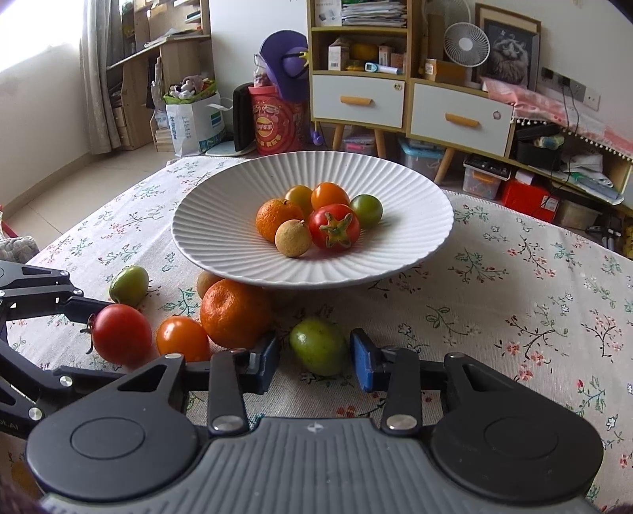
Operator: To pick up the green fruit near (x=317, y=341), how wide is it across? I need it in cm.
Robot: For the green fruit near (x=317, y=341), the width is 3 cm.
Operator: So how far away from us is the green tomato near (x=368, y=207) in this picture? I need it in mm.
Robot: The green tomato near (x=368, y=207) has a depth from the camera of 210 mm.
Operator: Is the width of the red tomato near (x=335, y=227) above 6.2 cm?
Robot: no
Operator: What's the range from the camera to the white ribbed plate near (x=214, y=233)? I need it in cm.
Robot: The estimated depth of the white ribbed plate near (x=214, y=233) from the camera is 20 cm.
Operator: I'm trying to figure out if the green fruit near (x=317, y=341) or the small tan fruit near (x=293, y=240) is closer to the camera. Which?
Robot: In the depth comparison of the green fruit near (x=317, y=341) and the small tan fruit near (x=293, y=240), the closer one is the green fruit.
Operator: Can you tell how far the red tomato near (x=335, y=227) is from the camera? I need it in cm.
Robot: In camera coordinates, the red tomato near (x=335, y=227) has a depth of 19 cm.
